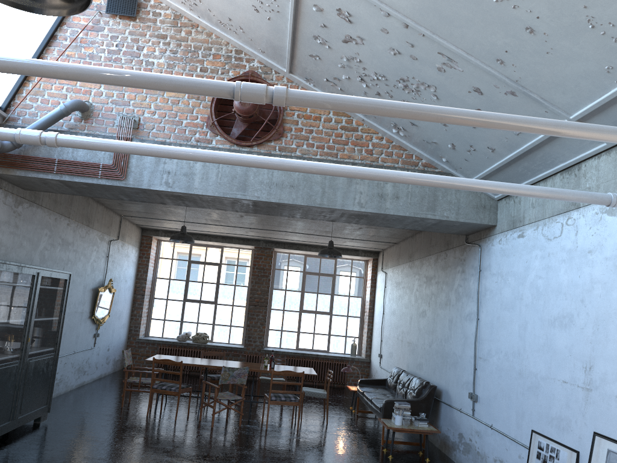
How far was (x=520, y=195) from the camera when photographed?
13.4 feet

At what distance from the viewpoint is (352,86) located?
672 centimetres

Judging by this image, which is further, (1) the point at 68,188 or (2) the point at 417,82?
(1) the point at 68,188

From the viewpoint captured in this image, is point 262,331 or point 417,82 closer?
point 417,82

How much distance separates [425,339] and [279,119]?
17.1ft

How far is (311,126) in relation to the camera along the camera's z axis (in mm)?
7451

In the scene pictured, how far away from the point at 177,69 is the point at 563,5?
518 centimetres

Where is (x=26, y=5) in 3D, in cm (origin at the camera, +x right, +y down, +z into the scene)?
(-113, -90, 214)

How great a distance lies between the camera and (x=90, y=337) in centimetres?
1165

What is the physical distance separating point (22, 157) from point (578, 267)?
22.1ft

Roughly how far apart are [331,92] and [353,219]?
1.88 m

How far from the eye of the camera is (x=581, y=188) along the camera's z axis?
5.35 m

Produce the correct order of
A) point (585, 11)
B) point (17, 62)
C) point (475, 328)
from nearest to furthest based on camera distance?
point (17, 62)
point (585, 11)
point (475, 328)

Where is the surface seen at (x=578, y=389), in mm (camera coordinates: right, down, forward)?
(2557, 1500, 5068)

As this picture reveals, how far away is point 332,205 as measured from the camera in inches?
284

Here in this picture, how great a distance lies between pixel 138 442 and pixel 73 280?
4125 mm

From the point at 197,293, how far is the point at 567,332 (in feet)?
39.7

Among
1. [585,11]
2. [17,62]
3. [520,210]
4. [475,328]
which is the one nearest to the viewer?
[17,62]

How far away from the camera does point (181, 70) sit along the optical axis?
7431mm

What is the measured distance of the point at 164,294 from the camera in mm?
15816

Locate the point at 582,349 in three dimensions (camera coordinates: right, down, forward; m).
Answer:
(2.60, 1.12, 5.07)

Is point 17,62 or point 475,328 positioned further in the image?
point 475,328

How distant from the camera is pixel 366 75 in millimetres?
6264
